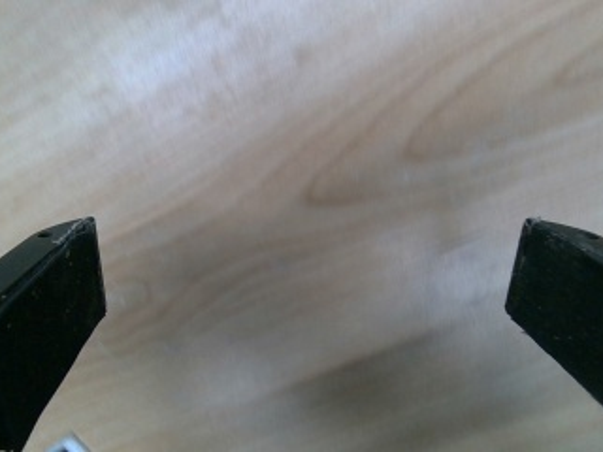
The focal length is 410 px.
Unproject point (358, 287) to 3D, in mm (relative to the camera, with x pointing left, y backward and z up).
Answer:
(-16, -120, -18)

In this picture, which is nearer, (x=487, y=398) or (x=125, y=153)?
(x=125, y=153)

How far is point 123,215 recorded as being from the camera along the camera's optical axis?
0.370ft

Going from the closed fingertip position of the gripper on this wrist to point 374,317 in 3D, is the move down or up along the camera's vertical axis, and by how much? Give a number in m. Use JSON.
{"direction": "down", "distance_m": 0.019}

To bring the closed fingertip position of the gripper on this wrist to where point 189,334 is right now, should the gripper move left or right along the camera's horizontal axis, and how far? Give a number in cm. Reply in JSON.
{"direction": "left", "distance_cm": 3.3}

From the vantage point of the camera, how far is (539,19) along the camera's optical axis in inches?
4.04

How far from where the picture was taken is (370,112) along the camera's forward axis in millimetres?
107

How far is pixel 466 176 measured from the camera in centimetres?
11.2

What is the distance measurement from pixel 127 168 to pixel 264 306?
5.6cm

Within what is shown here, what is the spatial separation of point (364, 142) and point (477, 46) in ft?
0.115

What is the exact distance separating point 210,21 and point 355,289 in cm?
8.2

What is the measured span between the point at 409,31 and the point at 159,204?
0.260 feet

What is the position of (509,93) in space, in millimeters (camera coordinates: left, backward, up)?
(-52, -107, 33)

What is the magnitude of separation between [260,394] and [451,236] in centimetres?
7.5

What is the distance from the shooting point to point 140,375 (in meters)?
0.127

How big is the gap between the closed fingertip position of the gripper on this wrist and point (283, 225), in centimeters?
0.9

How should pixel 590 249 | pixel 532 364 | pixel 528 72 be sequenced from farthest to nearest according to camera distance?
pixel 532 364
pixel 528 72
pixel 590 249

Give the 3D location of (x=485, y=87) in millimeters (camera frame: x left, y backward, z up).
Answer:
(-46, -107, 35)

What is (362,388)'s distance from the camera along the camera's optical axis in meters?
0.129

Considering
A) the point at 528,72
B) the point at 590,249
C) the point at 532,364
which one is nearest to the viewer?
the point at 590,249

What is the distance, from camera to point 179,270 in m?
0.118

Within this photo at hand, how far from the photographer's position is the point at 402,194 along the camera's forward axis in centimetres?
11.3

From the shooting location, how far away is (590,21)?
0.103 metres

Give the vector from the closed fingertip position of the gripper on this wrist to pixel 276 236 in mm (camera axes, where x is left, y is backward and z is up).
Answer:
(6, -2, 5)

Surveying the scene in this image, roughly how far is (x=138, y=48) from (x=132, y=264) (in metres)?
0.060

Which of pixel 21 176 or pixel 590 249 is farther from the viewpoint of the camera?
pixel 21 176

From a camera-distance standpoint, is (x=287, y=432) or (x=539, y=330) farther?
(x=287, y=432)
